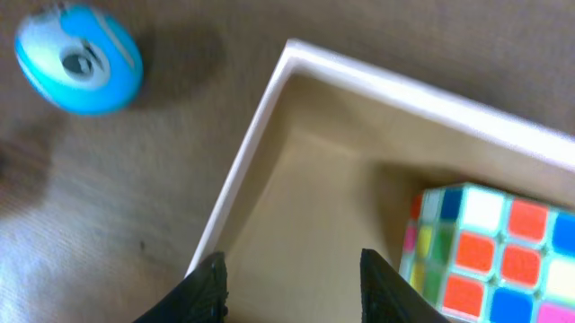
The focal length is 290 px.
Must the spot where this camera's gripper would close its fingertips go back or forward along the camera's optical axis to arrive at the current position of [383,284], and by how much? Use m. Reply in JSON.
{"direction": "back", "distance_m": 0.024}

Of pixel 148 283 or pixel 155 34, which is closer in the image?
pixel 148 283

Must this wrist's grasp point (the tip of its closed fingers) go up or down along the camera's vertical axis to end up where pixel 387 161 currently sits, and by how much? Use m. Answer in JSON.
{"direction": "up", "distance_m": 0.035}

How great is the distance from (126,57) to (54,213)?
0.12 meters

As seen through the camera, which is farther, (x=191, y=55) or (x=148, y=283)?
(x=191, y=55)

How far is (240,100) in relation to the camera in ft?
0.66

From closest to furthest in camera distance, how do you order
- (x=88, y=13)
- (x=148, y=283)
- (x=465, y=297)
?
(x=465, y=297) → (x=88, y=13) → (x=148, y=283)

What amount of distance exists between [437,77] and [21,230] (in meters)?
0.30

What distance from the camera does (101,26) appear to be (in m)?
0.16

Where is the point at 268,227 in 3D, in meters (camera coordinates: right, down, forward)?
(-0.011, 0.043, 0.188)

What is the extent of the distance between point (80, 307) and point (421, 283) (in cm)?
20.6

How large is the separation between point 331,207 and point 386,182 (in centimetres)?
3.9

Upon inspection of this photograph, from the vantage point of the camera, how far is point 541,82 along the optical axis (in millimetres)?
194

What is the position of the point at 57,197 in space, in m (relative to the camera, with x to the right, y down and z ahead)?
(-0.152, 0.025, 0.194)

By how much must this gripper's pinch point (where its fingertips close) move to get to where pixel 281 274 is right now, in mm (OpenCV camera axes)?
(-2, 37, 87)

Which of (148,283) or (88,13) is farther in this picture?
(148,283)

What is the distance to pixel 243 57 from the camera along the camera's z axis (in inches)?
8.11

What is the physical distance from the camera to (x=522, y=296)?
0.13m

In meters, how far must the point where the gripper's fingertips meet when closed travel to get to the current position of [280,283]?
0.10

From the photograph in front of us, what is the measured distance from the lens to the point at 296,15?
21.0 cm

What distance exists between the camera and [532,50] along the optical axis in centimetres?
19.7

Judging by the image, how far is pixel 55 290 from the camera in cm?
18.5

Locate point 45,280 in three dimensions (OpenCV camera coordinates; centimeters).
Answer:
(-15.4, 7.7, 18.6)

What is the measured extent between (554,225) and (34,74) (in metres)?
0.26

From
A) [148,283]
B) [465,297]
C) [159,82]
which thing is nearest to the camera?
[465,297]

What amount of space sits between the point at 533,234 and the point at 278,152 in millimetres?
137

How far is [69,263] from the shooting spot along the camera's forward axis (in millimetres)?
187
